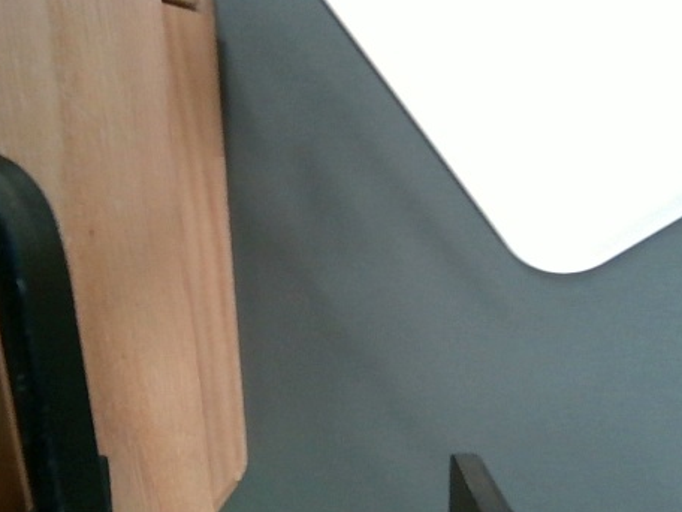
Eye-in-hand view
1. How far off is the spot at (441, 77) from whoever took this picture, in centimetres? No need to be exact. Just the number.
33
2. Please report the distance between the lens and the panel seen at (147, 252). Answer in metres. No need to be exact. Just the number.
0.19
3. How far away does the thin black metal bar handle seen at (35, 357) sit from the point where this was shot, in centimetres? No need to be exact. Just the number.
10
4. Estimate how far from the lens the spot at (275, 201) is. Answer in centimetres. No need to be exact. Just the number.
38
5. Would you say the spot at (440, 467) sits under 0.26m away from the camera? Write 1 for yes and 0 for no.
0
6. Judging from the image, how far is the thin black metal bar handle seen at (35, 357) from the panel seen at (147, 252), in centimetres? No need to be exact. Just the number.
9
